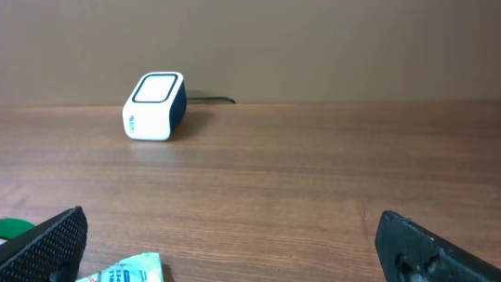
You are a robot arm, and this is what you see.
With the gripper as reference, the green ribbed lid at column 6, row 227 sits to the left.
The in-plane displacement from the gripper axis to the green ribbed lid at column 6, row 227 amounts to 0.214 m to the left and 0.144 m down.
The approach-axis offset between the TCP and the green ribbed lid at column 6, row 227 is 0.138 m.
